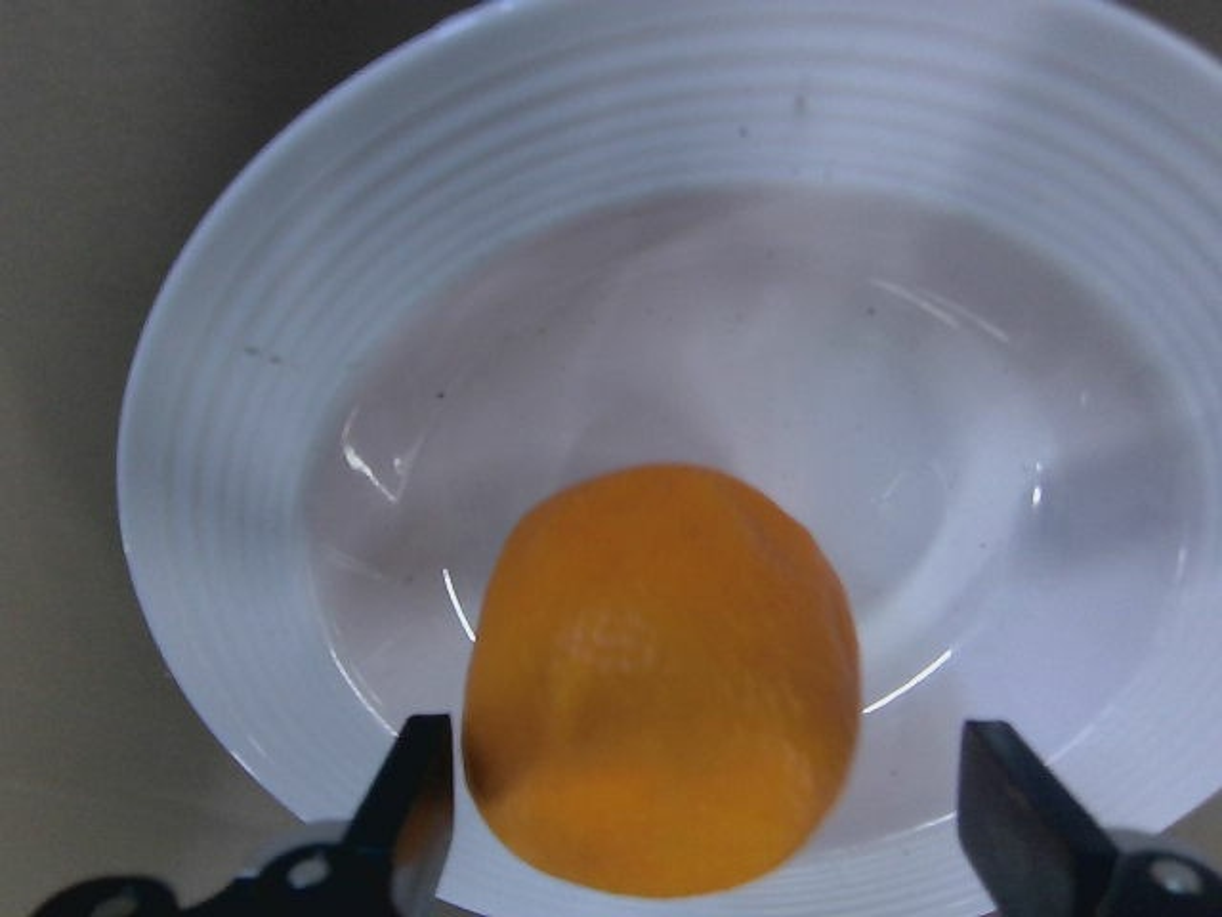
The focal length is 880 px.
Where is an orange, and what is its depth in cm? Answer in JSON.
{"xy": [659, 721], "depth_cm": 13.8}
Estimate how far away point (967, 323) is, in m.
0.152
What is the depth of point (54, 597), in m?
0.222
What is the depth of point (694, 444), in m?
0.182
